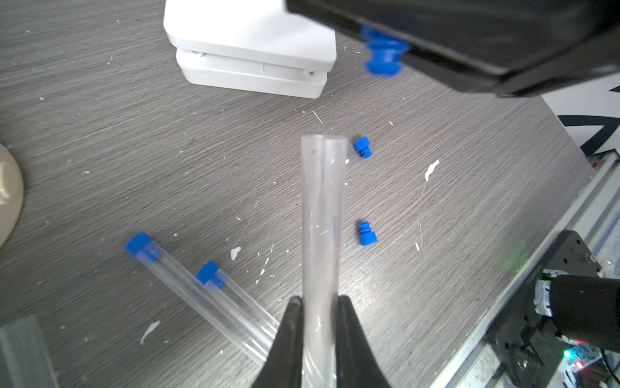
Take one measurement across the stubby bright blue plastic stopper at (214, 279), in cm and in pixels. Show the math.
Physical size ≈ 2.1 cm
Edges: (202, 267), (222, 287)
Size in the image = √((222 - 202)² + (287 - 267)²) = 28 px
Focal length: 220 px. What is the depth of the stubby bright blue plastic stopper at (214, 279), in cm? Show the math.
Depth = focal length · physical size / size in the image = 220 · 2.1 / 28 = 16.5 cm
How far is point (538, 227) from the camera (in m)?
0.297
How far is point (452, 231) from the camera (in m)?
0.256
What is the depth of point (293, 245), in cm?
20.4
